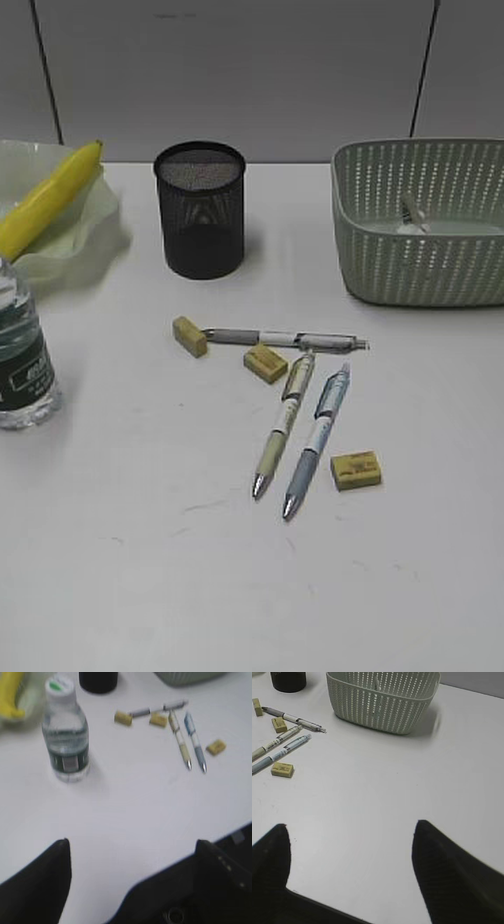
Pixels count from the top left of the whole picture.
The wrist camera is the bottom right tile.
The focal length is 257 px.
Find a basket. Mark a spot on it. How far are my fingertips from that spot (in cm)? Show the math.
Where the fingertips would meet: pixel (352, 841), depth ≈ 12.1 cm
Basket: pixel (383, 695), depth ≈ 44.8 cm
Forward = object depth - fingertip depth = 44.8 - 12.1 = 32.7 cm
Right of the fingertips ≈ 5.1 cm
Down from the fingertips ≈ -18.5 cm
Total distance = sqrt(forward^2 + right^2 + down^2) = sqrt(32.7^2 + 5.1^2 + (-18.5)^2) = 37.9 cm
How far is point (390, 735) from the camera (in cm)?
51.6
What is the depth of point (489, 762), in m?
0.484
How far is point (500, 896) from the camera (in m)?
0.065
